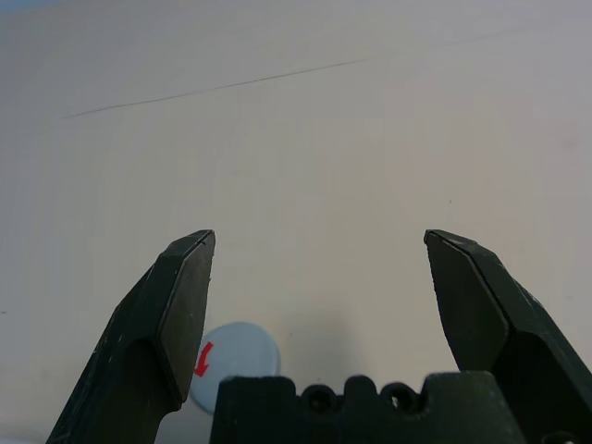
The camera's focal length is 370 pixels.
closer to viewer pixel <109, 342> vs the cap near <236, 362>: pixel <109, 342>
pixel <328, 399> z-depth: 6.2cm
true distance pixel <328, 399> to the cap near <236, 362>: 14.7cm
